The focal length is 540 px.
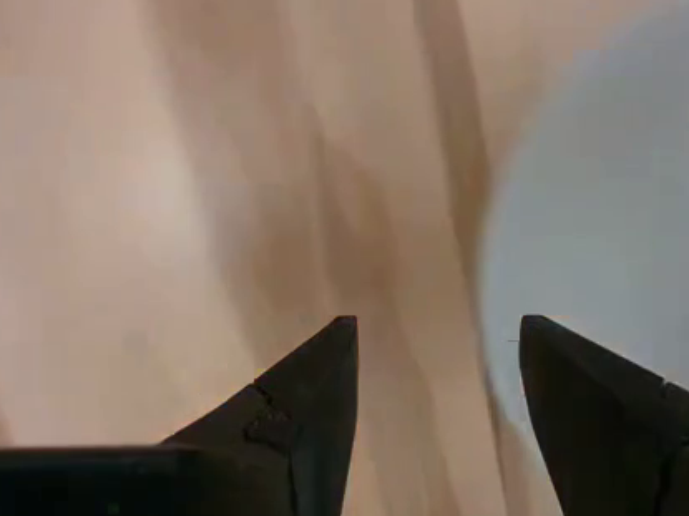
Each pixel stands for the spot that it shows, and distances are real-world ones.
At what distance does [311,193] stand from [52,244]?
0.09 metres

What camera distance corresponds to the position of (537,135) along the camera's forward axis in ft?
0.65

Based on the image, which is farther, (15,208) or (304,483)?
(15,208)

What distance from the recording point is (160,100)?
7.76 inches

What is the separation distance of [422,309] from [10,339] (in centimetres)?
15.2

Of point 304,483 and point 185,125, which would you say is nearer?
point 304,483

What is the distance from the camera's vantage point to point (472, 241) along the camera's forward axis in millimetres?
205

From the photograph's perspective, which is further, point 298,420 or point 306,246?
point 306,246

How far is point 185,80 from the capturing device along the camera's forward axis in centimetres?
19.6

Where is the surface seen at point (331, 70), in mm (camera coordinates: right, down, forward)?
(-5, -69, 196)

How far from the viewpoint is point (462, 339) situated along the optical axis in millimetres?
210

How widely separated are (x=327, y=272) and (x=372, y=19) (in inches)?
3.74

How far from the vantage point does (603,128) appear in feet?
0.66

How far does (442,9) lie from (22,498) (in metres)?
0.20

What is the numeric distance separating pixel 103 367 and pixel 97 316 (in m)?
0.02

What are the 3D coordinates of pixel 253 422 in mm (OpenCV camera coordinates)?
(-11, 19, 65)

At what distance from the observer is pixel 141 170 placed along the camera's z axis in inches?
7.87

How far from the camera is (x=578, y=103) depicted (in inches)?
7.81

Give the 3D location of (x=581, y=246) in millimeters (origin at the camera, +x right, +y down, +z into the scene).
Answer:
(94, -5, 206)

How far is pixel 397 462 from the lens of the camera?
21.6 cm

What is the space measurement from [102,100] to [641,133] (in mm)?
202
